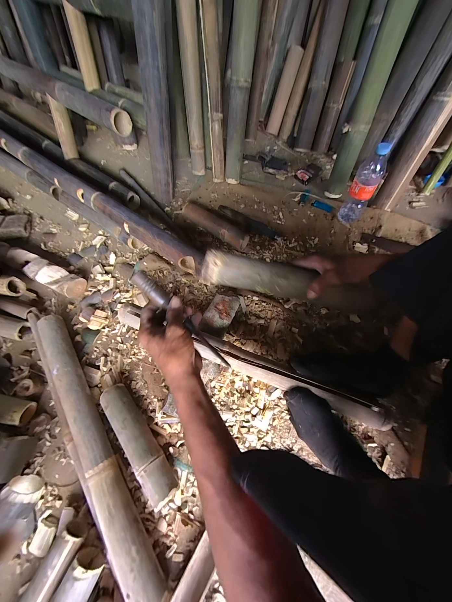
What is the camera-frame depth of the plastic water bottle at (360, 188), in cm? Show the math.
Edge pixels: (386, 142), (345, 224)
Physical size across the line of sight ~ 28.7 cm
Size in pixels = sqrt((386 - 345)**2 + (224 - 142)**2) = 92 px
Focal length ~ 210 px
Depth = focal length * physical size / size in pixels = 210 * 28.7 / 92 = 65.5 cm
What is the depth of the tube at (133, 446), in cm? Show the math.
Edge pixels: (109, 385), (166, 502)
Physical size across the line of sight ~ 29.3 cm
Size in pixels = sqrt((166 - 109)**2 + (502 - 385)**2) = 130 px
Depth = focal length * physical size / size in pixels = 210 * 29.3 / 130 = 47.3 cm
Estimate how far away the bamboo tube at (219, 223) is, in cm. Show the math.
Edge pixels: (184, 205), (247, 244)
Physical size across the line of sight ~ 25.8 cm
Size in pixels = sqrt((247 - 184)**2 + (244 - 205)**2) = 74 px
Depth = focal length * physical size / size in pixels = 210 * 25.8 / 74 = 73.2 cm
